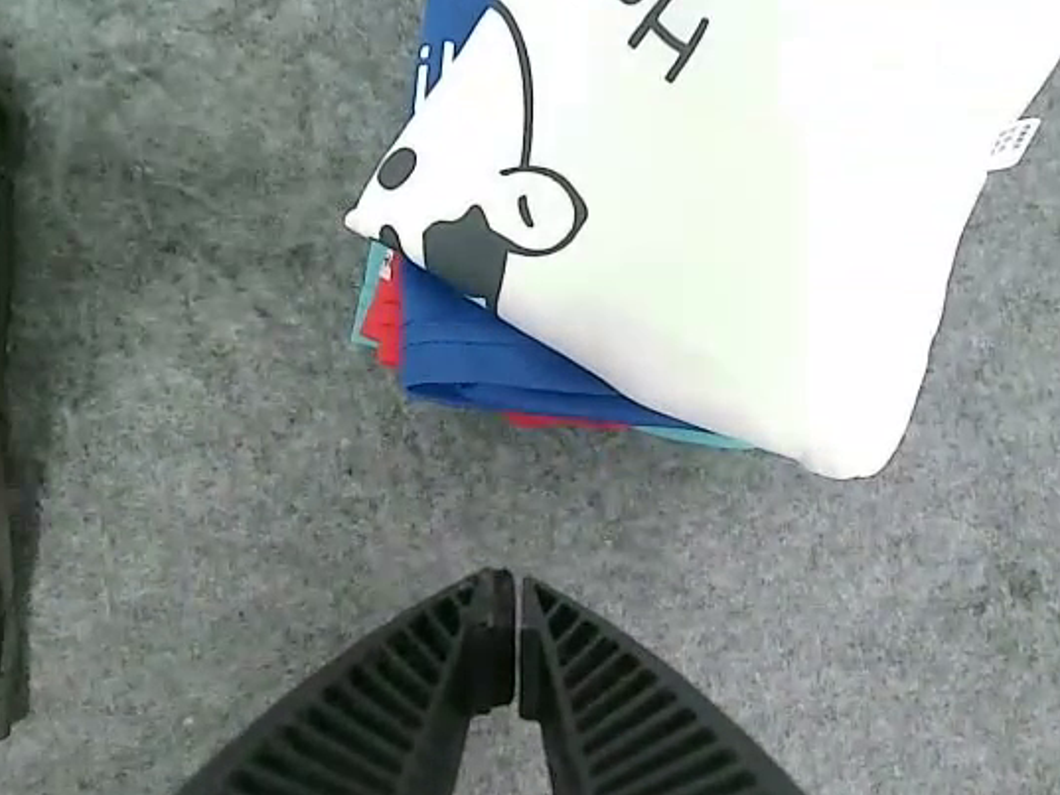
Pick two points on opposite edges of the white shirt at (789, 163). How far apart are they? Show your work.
Physical span ≈ 13.0 cm
Edge pixels: (477, 32), (959, 235)
Span in pixels = √((959 − 477)² + (235 − 32)²) = 523 px
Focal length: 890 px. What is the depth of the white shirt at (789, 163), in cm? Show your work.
Distance = focal length × physical span / span in pixels = 890 × 13.0 / 523 = 22.1 cm
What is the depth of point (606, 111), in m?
0.229
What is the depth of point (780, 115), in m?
0.231
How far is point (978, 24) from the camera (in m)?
0.235
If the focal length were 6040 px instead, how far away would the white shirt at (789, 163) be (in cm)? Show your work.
Distance = focal length × physical span / span in pixels = 6040 × 13.0 / 523 = 150.1 cm
